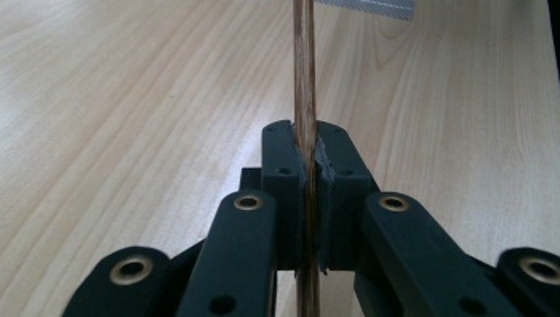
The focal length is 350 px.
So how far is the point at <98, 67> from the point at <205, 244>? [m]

Straight line: 0.185 m.

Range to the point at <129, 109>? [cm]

I'd estimate 18.8 cm.

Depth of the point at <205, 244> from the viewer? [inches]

The point at <205, 244> sits about 2.5 in away.

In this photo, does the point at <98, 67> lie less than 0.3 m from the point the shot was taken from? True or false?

True.

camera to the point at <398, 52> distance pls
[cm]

It's roughly 21.2 cm from the lens.

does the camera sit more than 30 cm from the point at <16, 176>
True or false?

False.

